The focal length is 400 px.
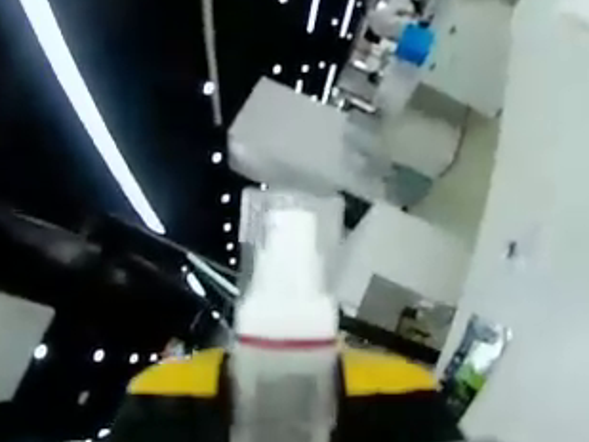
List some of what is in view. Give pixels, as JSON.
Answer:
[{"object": "red band", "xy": [286, 343]}]

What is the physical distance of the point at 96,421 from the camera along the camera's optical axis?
4602 millimetres

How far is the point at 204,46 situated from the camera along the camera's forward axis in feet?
11.496

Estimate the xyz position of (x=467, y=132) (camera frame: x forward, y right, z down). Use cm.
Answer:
(346.5, 165.3, -80.7)

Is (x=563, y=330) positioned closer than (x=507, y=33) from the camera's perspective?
Yes

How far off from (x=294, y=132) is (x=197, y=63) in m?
1.559

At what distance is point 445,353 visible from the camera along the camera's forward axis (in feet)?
1.766

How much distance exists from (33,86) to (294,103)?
3398 mm

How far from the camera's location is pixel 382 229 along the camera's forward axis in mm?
2053

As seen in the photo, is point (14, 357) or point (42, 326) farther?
point (42, 326)

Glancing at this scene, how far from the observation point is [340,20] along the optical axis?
5.604m

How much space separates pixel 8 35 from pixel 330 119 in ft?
12.485

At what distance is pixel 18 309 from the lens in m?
2.190

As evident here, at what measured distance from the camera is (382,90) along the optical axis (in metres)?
3.366

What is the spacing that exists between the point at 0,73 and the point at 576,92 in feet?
8.038

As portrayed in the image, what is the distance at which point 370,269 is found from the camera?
1.987 m

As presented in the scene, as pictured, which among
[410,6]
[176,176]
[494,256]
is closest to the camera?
[494,256]

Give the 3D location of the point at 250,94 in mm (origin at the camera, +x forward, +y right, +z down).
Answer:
(4960, -567, -1637)
